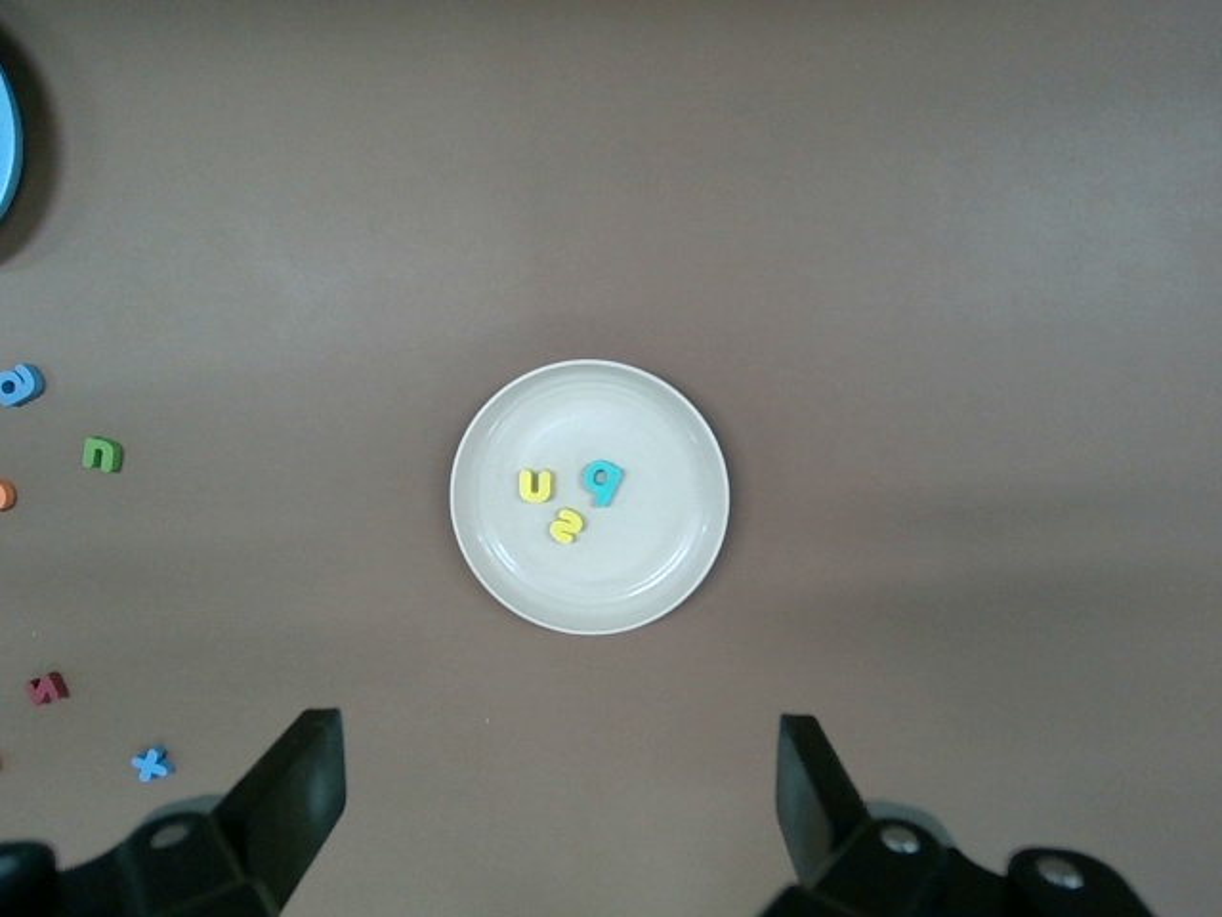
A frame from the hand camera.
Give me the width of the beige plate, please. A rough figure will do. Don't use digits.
Twenty centimetres

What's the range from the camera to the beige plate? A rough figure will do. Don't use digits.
Fifty-four centimetres

